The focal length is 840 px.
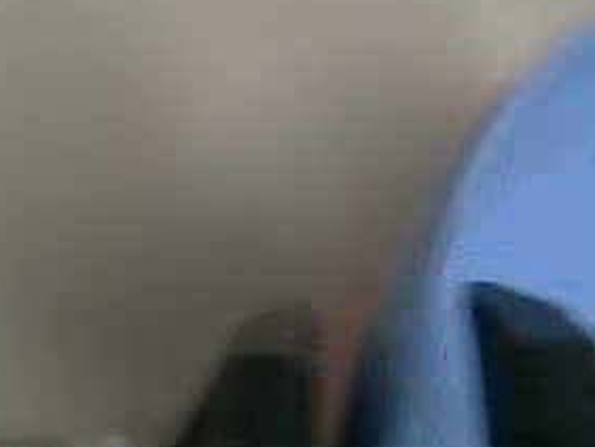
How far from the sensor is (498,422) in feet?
0.254

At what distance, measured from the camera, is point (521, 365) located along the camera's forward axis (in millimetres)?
79

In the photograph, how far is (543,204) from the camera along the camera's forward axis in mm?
148

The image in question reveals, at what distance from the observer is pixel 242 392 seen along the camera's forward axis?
0.243 feet

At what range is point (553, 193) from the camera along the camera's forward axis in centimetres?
15.0

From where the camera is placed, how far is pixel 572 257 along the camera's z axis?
6.12 inches
